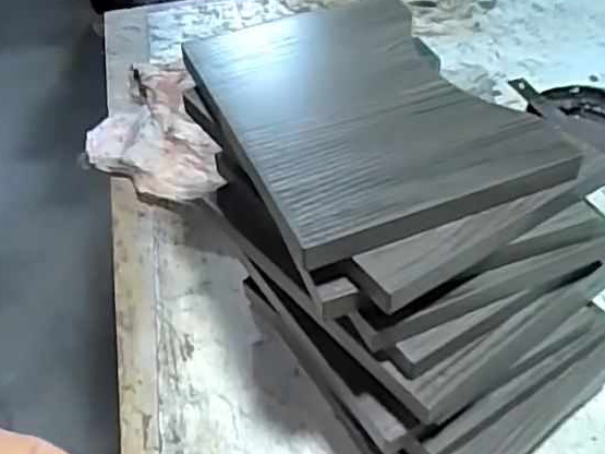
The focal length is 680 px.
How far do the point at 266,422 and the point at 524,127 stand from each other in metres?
0.241

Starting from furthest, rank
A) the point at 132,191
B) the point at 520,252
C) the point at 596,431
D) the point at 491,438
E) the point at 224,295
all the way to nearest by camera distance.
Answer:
the point at 132,191 > the point at 224,295 > the point at 596,431 > the point at 491,438 > the point at 520,252

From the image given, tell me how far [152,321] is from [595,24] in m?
0.615

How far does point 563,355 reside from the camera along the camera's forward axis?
396 mm

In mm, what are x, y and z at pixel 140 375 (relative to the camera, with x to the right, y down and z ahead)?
(-112, 102, 471)

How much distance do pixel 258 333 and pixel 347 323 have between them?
0.156 metres

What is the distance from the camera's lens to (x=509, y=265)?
0.338 meters

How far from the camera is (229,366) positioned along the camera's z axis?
18.62 inches

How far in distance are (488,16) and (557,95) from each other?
23.5 cm

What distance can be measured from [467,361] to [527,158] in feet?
0.333

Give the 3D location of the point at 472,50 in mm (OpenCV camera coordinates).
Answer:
(186, -194, 752)

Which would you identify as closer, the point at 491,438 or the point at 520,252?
the point at 520,252

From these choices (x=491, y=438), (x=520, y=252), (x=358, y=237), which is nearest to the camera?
(x=358, y=237)

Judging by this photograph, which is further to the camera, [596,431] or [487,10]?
[487,10]

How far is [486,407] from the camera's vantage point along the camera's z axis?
1.227 ft

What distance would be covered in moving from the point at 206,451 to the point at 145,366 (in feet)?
0.266

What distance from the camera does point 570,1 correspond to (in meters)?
0.827

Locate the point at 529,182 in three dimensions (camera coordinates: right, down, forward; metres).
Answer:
(0.106, -0.021, 0.325)

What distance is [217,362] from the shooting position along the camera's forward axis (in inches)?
18.70

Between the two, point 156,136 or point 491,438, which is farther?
point 156,136

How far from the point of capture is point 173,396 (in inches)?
18.01

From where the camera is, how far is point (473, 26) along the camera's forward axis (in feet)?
2.662

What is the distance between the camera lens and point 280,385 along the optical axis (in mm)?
462
